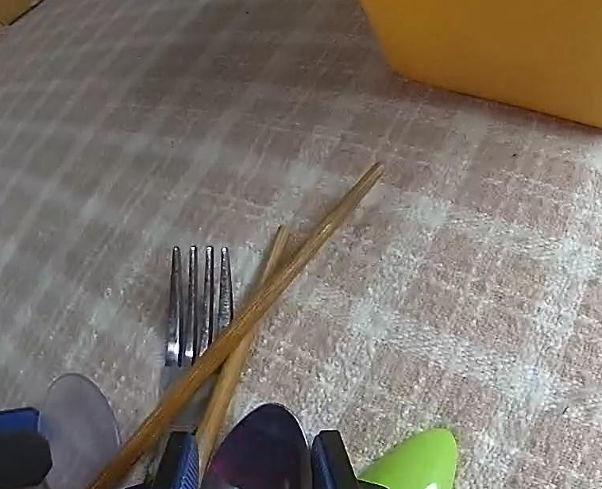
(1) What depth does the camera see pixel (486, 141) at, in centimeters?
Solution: 15.3
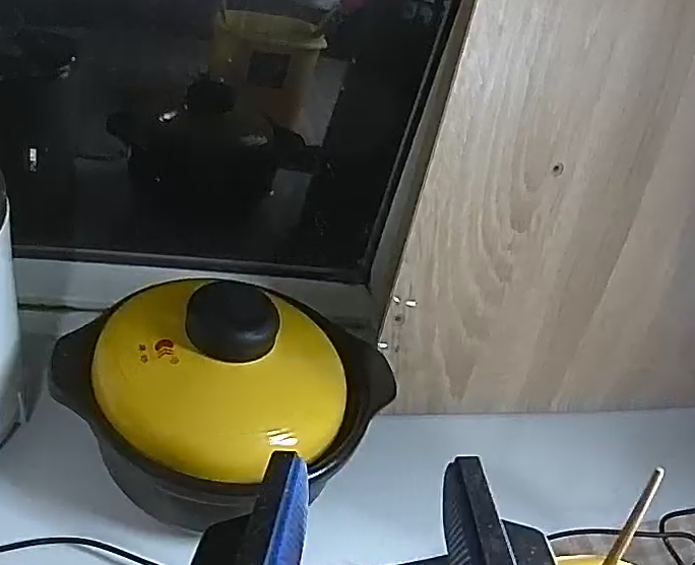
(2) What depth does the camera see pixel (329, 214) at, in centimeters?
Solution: 49.6
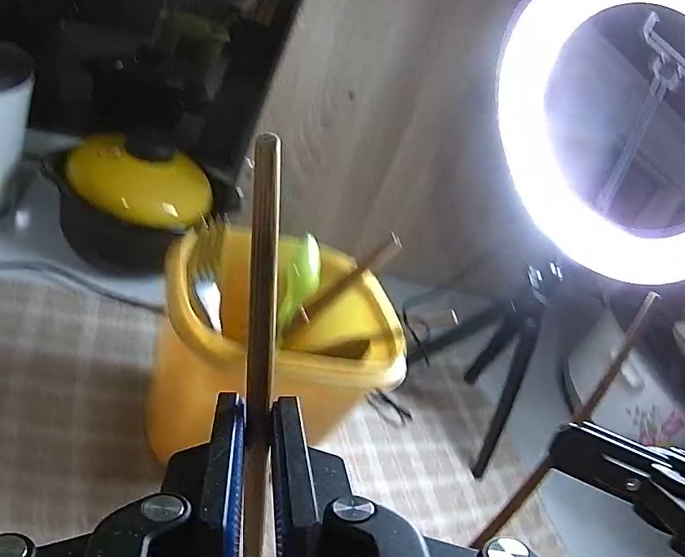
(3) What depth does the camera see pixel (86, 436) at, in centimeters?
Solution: 29.4
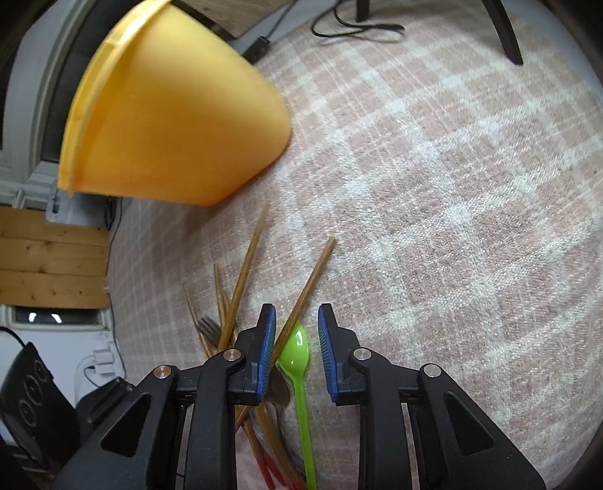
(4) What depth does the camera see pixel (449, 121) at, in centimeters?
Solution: 9.7
